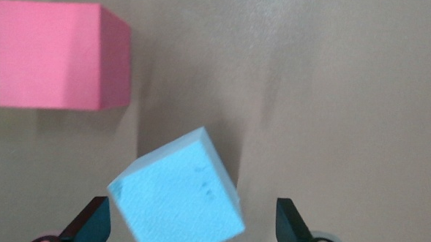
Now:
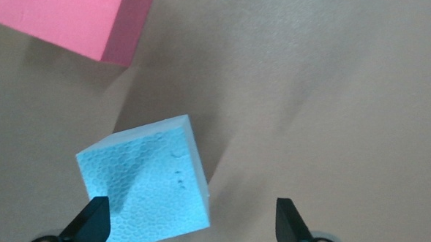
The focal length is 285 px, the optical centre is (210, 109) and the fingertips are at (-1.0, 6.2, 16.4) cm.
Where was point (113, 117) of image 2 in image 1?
[132, 152]
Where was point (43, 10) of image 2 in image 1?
[37, 83]
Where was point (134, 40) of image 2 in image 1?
[126, 78]
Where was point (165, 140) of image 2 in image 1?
[187, 156]
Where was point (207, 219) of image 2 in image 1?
[241, 223]
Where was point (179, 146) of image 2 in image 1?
[201, 159]
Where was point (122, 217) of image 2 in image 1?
[161, 237]
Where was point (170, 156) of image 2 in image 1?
[194, 171]
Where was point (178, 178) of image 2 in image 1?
[206, 190]
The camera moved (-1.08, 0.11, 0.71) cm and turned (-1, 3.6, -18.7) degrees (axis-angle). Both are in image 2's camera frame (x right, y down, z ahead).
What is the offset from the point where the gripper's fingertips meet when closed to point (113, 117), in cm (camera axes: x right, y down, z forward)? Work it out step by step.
In image 1: (132, 152)
Lens distortion: small
With the camera's turn undone = (132, 152) rotated by (1, -3.6, 18.7) degrees = (104, 117)
Disparity in x = 104 - 113 = -9 px, too small to triangulate
Estimated depth: about 21.2 cm
Right of the camera = (x - centre x) * depth / focal length = (113 - 210) * 21.2 / 285 = -7.2 cm
Down from the camera = (y - centre y) * depth / focal length = (117 - 109) * 21.2 / 285 = 0.6 cm
From the fingertips = (right, down, depth) - fingertips = (-7.2, 0.6, 21.2) - (-1.0, 6.2, 16.4) = (-6.2, -5.6, 4.8) cm
If I closed now, would that point be between the fingertips? no
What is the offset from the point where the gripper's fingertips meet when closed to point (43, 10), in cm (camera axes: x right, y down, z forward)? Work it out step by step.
In image 1: (37, 83)
Lens distortion: small
With the camera's turn undone = (37, 83) rotated by (1, -3.6, 18.7) degrees = (31, 17)
Disparity in x = 31 - 43 = -12 px
Pixels from centre = 31 - 210 = -179 px
Depth = (focal length * move right - pixels from centre * move ahead) / disparity = (285 * (-1.08) - (-179) * 0.71) / (-12) = (-307.8 - (-127.09)) / (-12) = -180.71 / (-12) = 15.1 cm
Right of the camera: about -9.0 cm
Down from the camera: about -5.3 cm
From the fingertips = (right, down, depth) - fingertips = (-9.0, -5.3, 15.1) - (-1.0, 6.2, 16.4) = (-8.0, -11.5, -1.3) cm
If I closed now, would that point be between the fingertips? no
